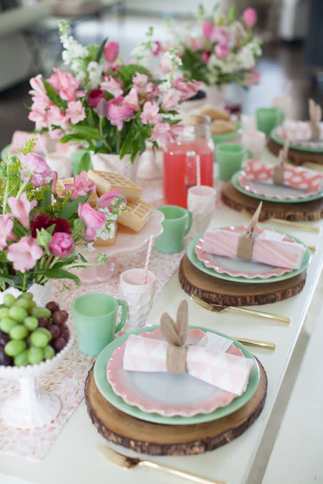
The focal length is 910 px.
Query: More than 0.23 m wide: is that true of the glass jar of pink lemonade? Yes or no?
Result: no
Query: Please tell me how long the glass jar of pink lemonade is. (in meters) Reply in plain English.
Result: At its longest, the glass jar of pink lemonade measures roughly 0.23 m.
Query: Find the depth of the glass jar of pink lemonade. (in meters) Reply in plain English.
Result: The range from the camera to the glass jar of pink lemonade is 2.25 m.
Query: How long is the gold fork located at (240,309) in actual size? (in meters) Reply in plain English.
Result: The true length of the gold fork located at (240,309), not its pixel size, is 0.20 m.
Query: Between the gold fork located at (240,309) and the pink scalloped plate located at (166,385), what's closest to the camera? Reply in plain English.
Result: In the depth comparison of the gold fork located at (240,309) and the pink scalloped plate located at (166,385), the closer one is the pink scalloped plate.
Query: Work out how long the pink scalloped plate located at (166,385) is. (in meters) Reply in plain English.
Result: Tip to tip, the pink scalloped plate located at (166,385) measures about 0.22 m.
